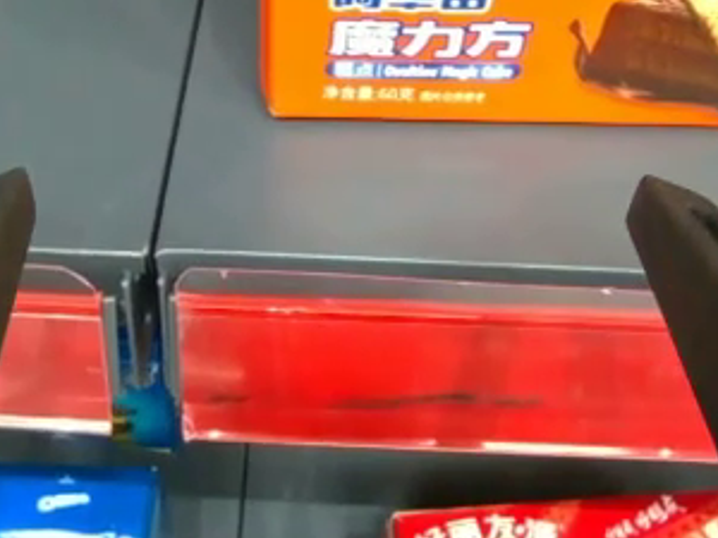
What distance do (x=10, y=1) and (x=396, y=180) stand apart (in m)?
0.146

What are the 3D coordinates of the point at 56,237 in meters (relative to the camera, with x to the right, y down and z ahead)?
(-0.078, -0.008, 0.194)

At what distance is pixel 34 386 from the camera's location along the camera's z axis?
20.4 centimetres

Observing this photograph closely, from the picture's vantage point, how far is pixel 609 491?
569 millimetres

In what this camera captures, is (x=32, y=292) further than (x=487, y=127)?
No

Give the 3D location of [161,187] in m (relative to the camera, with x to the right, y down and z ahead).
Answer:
(-0.054, -0.022, 0.207)

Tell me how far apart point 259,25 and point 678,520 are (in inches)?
15.86

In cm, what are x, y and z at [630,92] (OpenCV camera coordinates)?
(7.5, -5.0, 22.2)

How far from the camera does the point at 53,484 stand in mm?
450

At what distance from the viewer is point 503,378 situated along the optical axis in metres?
0.201

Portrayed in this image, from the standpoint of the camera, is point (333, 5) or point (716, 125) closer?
point (333, 5)

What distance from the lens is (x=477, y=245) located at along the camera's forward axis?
0.665 ft

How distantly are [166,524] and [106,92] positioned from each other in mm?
357

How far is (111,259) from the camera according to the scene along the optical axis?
0.634 feet

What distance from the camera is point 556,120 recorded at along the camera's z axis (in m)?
0.229

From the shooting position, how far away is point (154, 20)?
246 millimetres

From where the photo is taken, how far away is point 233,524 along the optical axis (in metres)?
0.586

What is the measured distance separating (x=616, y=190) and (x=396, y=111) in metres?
0.063

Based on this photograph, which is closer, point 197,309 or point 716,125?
point 197,309

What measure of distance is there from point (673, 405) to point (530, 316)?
0.045 metres

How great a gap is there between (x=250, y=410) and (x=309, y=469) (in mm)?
425
